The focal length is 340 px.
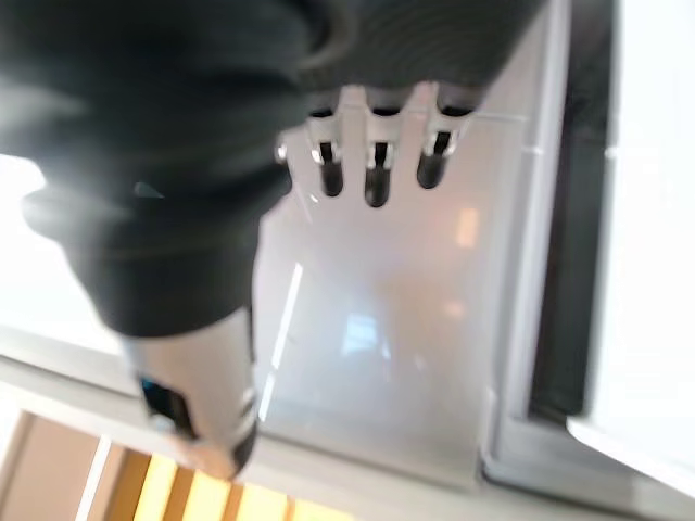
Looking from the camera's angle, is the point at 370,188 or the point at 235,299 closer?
the point at 235,299

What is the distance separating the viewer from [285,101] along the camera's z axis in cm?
6.1

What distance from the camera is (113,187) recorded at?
0.181 feet

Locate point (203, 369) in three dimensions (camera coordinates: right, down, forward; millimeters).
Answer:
(-28, 20, 75)

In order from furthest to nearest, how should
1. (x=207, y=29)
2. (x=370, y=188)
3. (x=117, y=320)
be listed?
(x=370, y=188), (x=117, y=320), (x=207, y=29)

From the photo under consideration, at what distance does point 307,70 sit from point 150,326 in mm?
57

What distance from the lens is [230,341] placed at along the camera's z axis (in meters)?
0.079

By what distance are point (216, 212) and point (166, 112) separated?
0.018m

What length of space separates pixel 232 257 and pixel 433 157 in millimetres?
131

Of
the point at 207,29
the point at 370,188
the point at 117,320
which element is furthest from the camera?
the point at 370,188

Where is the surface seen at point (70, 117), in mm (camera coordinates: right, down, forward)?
(-37, -23, 49)

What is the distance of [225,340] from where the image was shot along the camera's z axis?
78mm

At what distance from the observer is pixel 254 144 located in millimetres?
61

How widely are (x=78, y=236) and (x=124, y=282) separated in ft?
0.035

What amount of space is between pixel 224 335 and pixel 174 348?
0.035 feet

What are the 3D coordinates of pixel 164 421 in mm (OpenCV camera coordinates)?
(-37, 32, 77)

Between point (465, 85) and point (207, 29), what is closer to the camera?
point (207, 29)

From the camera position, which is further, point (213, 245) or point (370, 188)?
point (370, 188)

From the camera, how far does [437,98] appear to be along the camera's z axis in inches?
5.24

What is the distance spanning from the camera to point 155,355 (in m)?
0.070

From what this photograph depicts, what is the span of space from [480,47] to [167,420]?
10.5 cm

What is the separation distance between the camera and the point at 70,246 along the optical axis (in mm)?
61

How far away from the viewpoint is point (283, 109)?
0.062 metres
